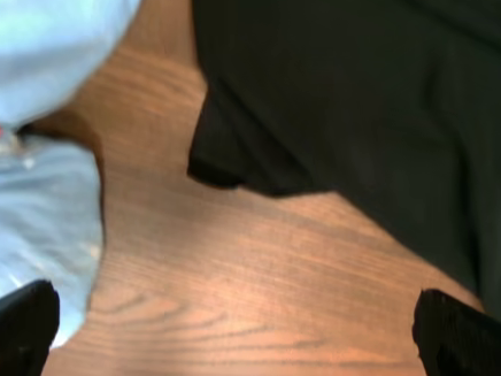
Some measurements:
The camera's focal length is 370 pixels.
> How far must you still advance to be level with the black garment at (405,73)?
169 mm
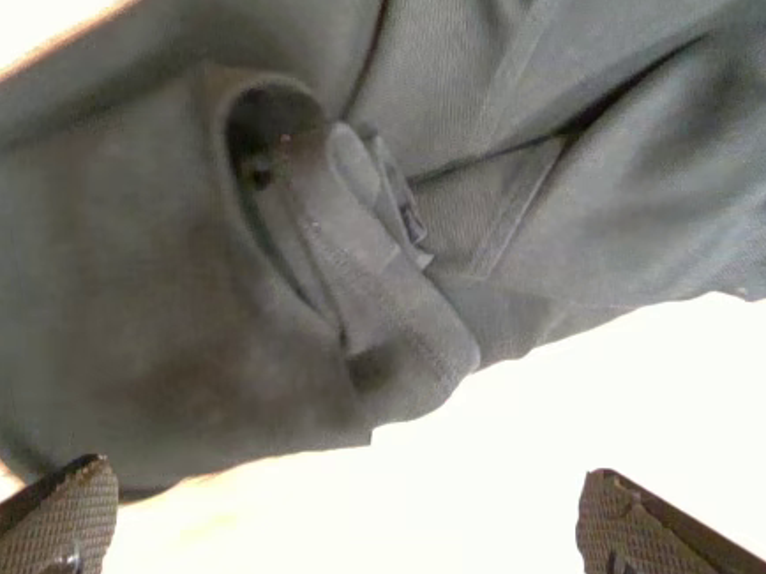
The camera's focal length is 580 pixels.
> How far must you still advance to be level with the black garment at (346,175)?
101 mm
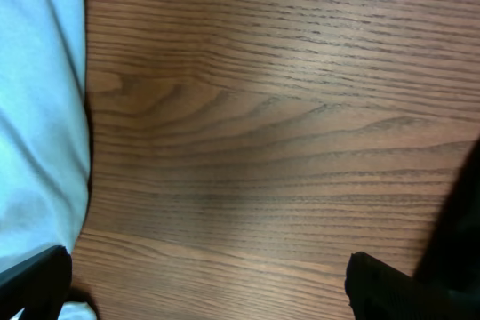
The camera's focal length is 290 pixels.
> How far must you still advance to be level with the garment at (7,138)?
111 mm
